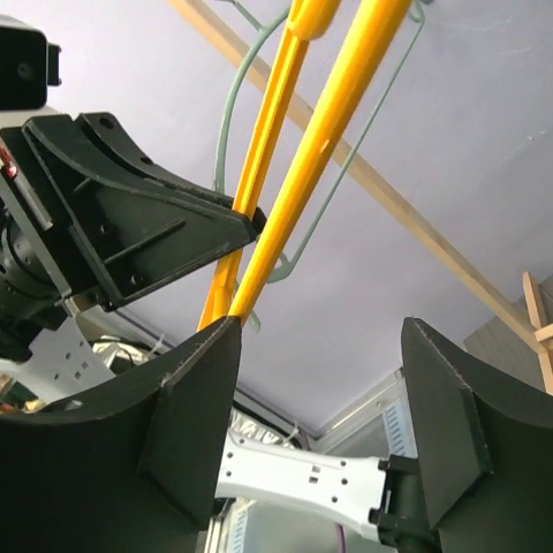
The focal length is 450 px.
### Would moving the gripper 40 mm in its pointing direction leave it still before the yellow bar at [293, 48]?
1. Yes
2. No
1.

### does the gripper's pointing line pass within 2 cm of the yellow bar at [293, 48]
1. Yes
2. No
2.

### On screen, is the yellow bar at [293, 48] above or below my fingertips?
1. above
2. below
1.

